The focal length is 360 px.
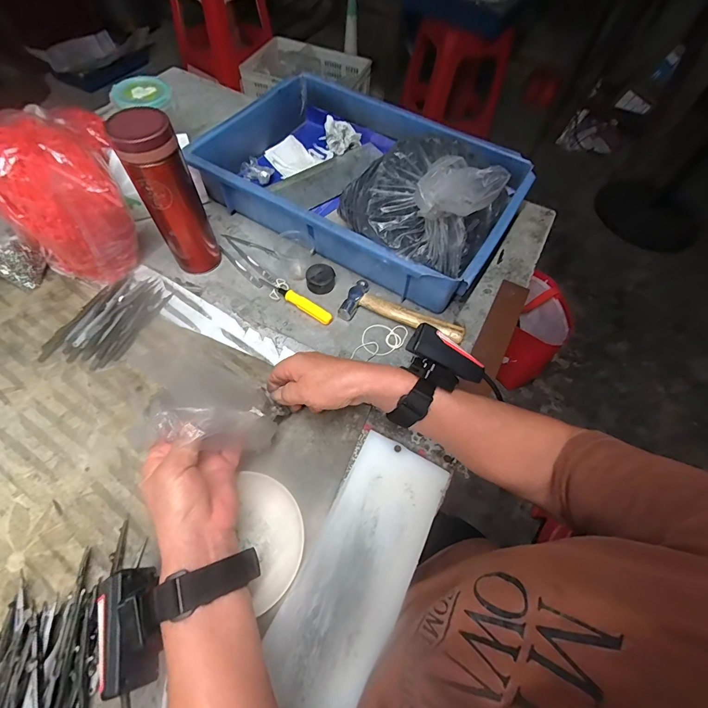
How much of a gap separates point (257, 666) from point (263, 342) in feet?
1.026

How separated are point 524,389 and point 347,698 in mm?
1044

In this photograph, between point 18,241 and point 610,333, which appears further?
point 610,333

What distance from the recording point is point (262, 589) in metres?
0.323

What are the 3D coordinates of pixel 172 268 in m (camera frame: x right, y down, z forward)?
(-0.251, -0.117, 0.503)

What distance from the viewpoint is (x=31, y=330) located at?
444 millimetres

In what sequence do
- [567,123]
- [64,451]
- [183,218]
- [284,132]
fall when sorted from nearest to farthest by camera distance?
[64,451]
[183,218]
[284,132]
[567,123]

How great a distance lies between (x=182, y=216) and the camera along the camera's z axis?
43.3 centimetres

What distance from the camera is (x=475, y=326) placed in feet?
1.584

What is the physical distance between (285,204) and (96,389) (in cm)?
31.4

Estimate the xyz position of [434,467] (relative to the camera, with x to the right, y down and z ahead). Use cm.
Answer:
(8.4, 11.8, 37.8)

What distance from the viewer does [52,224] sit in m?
0.375

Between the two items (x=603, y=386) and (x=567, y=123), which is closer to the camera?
(x=603, y=386)

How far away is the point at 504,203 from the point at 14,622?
2.260ft

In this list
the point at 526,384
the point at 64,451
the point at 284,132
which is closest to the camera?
the point at 64,451

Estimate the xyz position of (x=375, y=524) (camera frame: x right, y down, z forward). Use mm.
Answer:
(20, 163, 348)

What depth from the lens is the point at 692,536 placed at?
189mm

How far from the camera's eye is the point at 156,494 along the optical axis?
26.3 cm

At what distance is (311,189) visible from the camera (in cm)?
58.2

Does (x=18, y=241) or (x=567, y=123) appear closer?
(x=18, y=241)

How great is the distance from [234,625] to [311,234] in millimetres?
418

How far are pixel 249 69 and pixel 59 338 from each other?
176.1 centimetres

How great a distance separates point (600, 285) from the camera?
56.84 inches
